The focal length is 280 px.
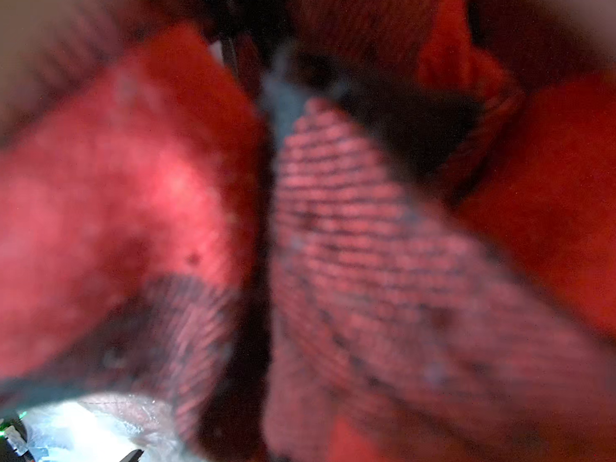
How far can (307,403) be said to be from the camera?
62mm

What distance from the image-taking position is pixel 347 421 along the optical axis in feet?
0.189

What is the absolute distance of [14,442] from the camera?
0.390m

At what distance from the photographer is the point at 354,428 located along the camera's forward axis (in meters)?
0.057

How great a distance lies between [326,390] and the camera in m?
0.060

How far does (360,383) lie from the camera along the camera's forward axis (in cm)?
5.8

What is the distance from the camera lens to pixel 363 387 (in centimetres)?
5.8

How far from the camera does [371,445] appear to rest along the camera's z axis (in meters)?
0.055

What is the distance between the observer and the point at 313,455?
0.190 feet
